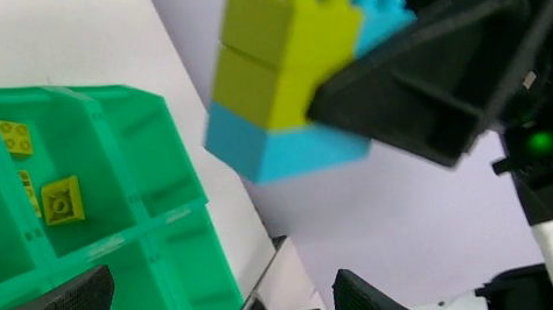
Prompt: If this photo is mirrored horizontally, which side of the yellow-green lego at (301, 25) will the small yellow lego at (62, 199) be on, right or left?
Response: right

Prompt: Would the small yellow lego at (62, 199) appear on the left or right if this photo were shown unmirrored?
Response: left

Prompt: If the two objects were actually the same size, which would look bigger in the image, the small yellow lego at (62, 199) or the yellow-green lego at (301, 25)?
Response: the yellow-green lego

